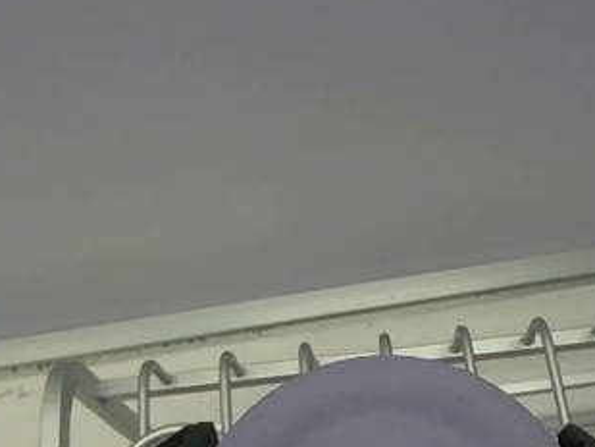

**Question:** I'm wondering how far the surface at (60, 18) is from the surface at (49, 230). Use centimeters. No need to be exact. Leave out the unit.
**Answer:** 16

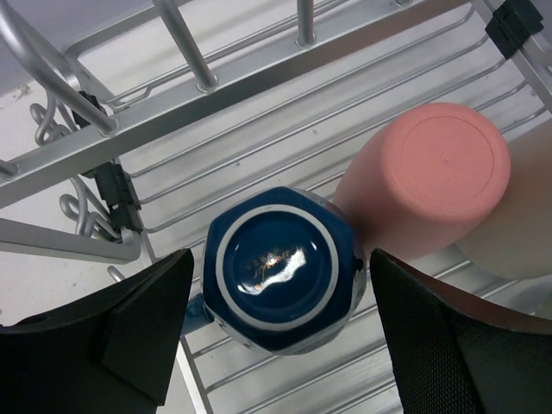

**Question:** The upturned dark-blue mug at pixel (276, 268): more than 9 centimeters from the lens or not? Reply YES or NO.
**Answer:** YES.

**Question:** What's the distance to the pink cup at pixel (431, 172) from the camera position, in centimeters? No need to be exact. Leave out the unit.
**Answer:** 14

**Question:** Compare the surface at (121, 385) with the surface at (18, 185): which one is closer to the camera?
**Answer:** surface at (121, 385)

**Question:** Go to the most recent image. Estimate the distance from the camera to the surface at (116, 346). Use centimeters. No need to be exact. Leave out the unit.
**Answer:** 6

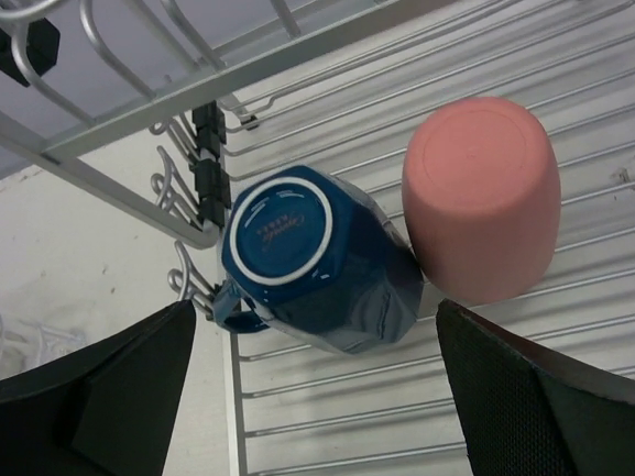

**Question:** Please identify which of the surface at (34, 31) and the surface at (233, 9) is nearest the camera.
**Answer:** surface at (34, 31)

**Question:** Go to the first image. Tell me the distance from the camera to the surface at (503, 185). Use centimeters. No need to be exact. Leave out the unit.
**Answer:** 47

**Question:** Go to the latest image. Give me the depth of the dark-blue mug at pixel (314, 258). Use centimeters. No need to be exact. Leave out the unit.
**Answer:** 17

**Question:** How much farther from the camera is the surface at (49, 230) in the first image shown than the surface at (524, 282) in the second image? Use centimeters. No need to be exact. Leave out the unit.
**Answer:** 19

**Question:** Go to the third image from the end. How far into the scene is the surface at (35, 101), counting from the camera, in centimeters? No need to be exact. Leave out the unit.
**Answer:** 37

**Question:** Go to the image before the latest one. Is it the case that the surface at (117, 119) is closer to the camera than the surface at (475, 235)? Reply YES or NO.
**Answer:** YES.

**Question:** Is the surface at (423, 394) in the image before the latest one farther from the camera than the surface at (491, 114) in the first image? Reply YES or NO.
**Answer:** NO.

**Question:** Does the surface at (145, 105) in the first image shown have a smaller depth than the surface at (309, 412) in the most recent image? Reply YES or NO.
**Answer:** NO.

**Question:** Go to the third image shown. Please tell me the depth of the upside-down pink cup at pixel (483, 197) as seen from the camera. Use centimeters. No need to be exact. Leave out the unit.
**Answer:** 16

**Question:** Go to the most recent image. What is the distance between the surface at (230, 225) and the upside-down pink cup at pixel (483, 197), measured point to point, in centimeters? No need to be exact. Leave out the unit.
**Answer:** 10

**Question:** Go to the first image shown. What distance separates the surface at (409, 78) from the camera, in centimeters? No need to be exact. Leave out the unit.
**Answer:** 38

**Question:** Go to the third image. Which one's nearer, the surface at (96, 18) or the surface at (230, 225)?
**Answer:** surface at (230, 225)

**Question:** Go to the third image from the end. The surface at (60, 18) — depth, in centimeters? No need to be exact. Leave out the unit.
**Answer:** 33

